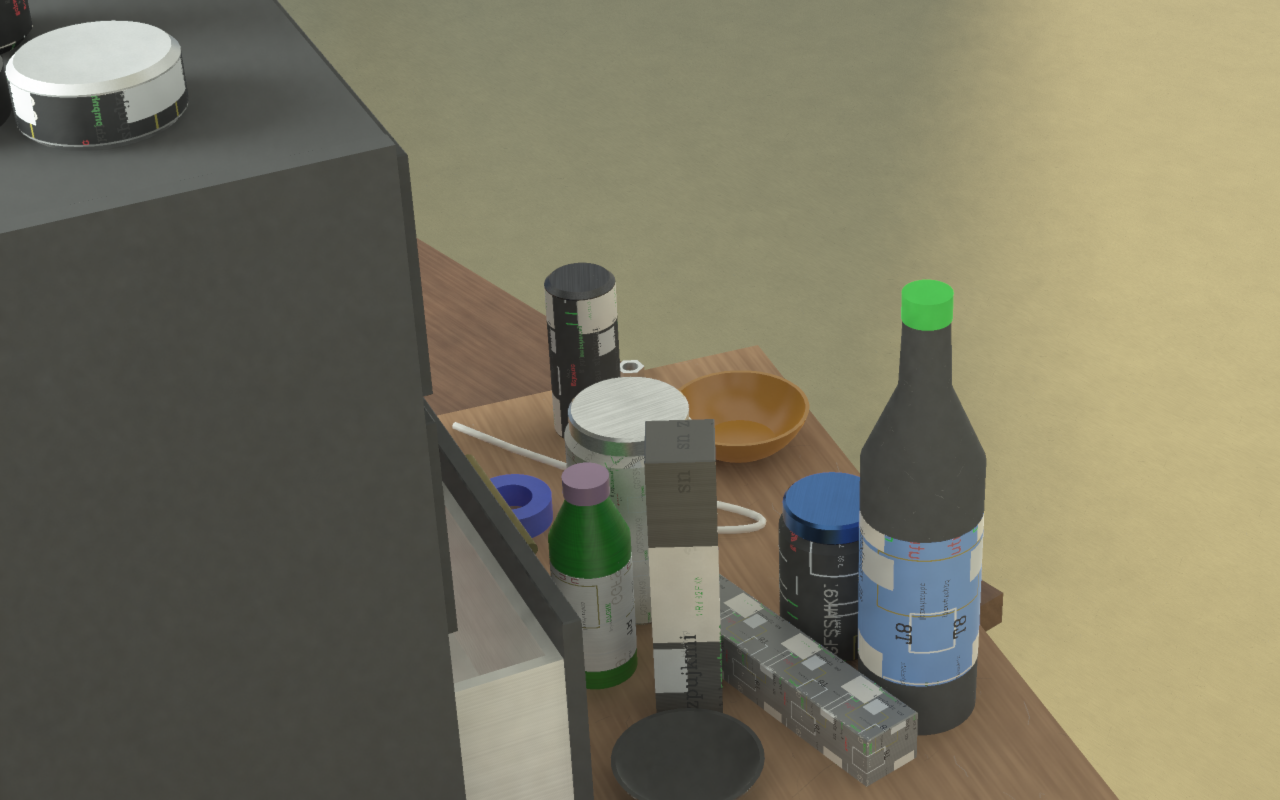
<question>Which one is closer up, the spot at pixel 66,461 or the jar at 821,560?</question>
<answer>The spot at pixel 66,461</answer>
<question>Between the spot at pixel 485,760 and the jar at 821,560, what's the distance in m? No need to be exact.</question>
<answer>0.3 m</answer>
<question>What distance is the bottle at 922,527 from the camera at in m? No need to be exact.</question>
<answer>1.4 m</answer>
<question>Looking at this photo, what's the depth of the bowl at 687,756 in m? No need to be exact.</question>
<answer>1.5 m</answer>
